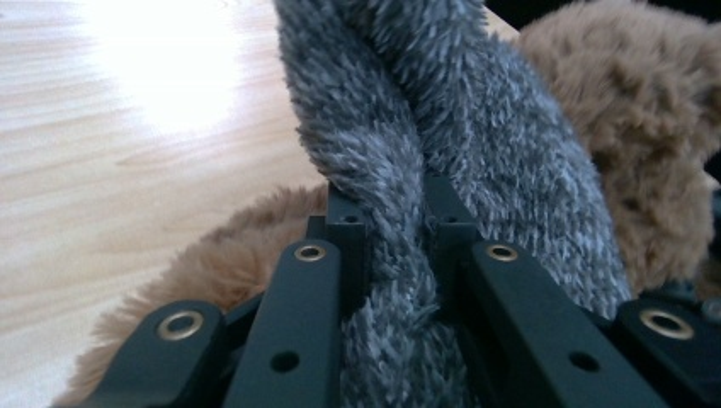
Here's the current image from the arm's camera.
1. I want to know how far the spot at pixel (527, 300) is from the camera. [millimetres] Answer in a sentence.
The depth of the spot at pixel (527, 300) is 63 mm.
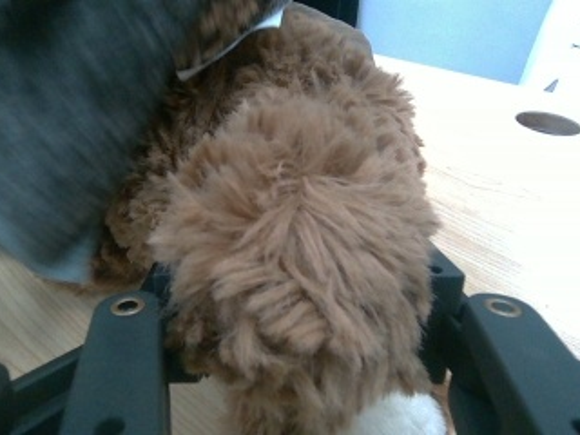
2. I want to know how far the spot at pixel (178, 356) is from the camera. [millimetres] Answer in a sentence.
The depth of the spot at pixel (178, 356) is 73 mm.
